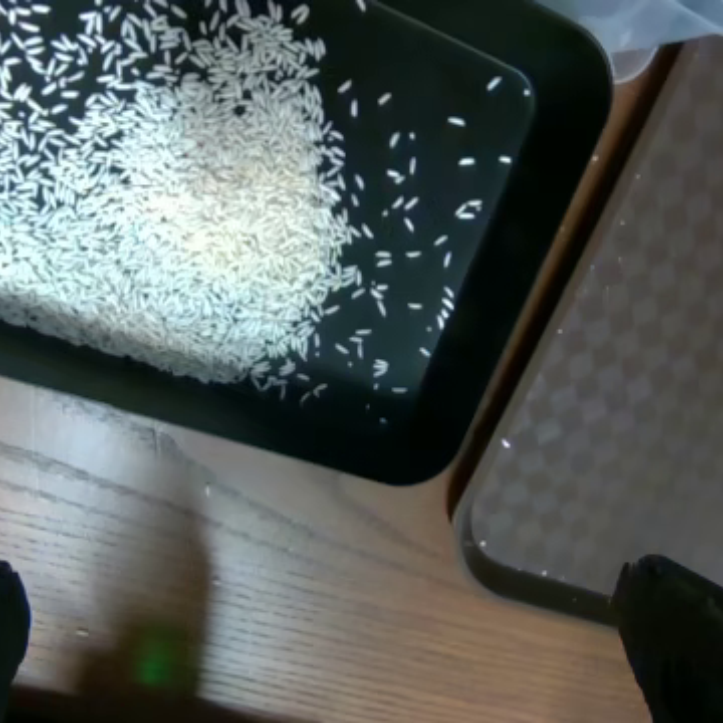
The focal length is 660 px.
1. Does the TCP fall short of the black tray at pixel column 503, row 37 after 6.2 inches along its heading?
Yep.
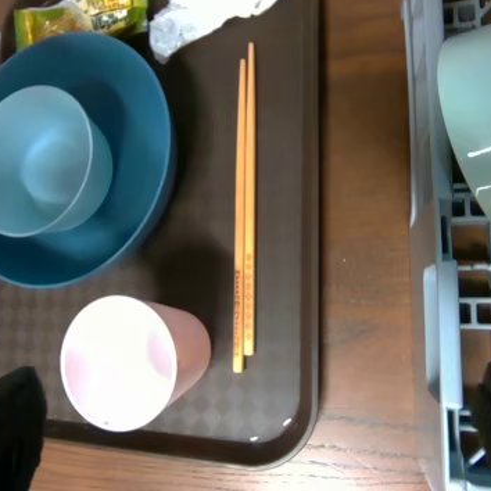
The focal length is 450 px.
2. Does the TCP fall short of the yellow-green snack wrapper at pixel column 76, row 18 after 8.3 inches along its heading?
Yep.
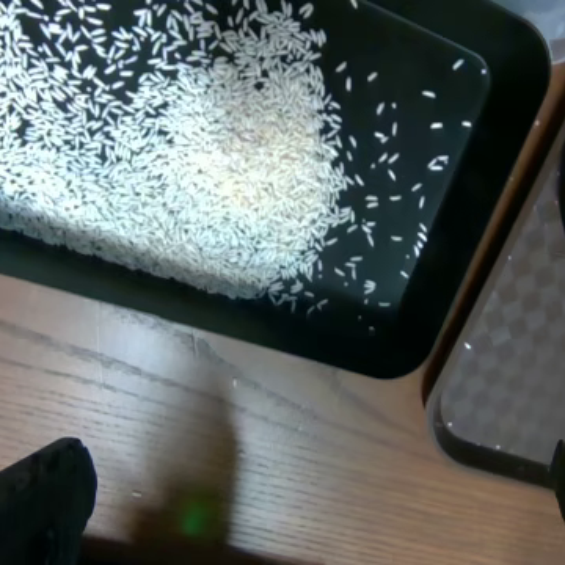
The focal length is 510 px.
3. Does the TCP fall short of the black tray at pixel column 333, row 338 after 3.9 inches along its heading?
Yep.
